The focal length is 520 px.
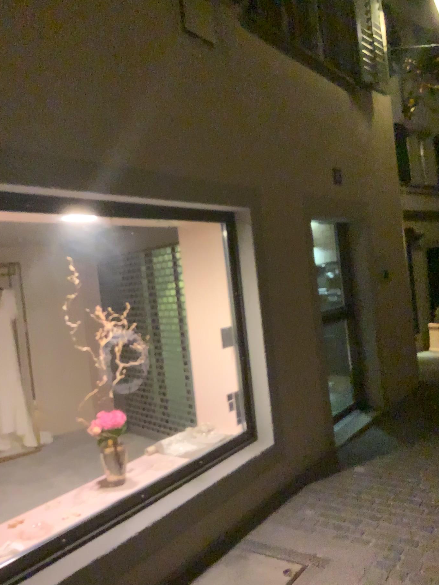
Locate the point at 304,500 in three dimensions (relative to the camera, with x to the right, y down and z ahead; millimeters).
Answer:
(590, 1435, 3617)

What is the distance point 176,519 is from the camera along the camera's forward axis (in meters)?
2.85

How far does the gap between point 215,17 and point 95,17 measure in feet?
4.06

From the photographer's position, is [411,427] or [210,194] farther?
[411,427]

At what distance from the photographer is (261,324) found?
3796 millimetres

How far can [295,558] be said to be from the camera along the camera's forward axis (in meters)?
2.90

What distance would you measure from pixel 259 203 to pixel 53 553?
8.36ft

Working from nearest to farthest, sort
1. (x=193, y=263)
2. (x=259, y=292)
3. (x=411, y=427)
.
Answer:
(x=259, y=292), (x=193, y=263), (x=411, y=427)

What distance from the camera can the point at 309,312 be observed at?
4281 mm

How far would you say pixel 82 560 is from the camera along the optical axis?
2.38 metres

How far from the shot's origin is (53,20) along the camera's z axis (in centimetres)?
239

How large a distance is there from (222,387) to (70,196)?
2.05 meters

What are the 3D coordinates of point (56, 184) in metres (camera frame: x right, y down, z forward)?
(-0.75, -0.49, 2.36)

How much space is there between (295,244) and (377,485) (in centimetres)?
192

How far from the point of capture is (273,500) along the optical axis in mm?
3647

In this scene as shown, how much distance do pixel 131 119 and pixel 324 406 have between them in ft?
9.15

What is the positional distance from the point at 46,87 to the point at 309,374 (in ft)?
9.46

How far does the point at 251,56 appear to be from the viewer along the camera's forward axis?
390 centimetres

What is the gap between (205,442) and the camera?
3.51 metres

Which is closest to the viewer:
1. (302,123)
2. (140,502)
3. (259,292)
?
(140,502)

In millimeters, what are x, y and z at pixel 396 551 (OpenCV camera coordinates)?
(982, 1433, 2912)

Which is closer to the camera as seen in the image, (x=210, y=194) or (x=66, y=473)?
(x=210, y=194)

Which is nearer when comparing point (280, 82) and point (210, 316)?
point (210, 316)
